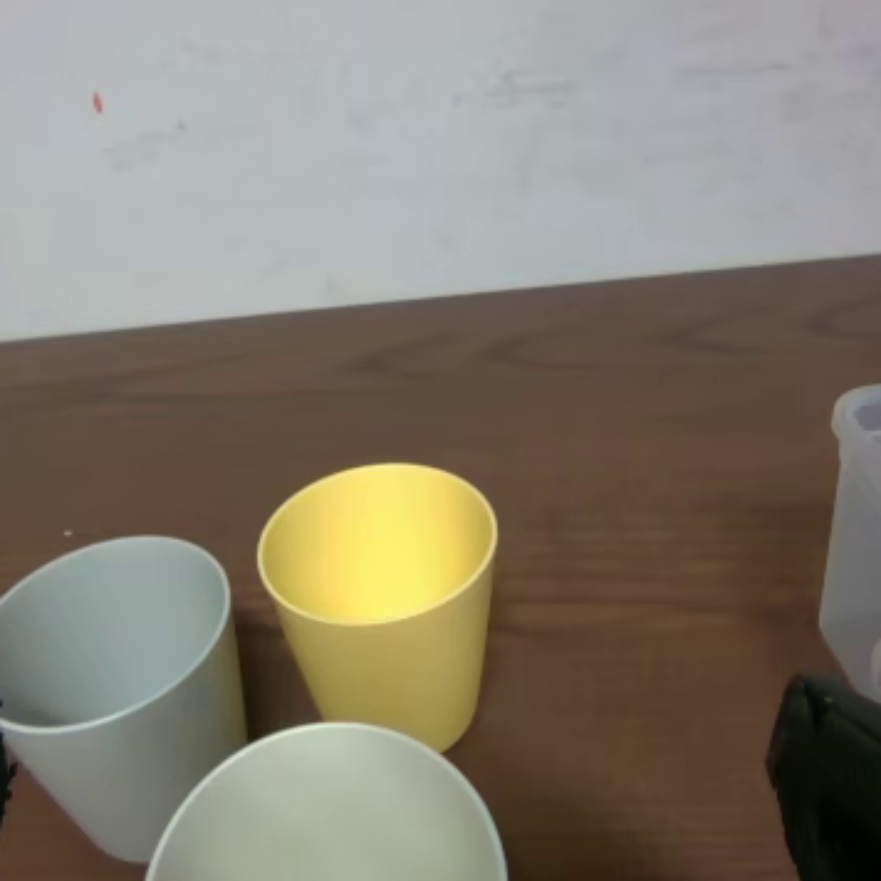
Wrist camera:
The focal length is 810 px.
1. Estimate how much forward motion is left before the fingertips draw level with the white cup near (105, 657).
about 147 mm
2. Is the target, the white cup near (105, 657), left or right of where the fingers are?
left
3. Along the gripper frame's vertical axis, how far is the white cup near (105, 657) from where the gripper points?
down 121 mm
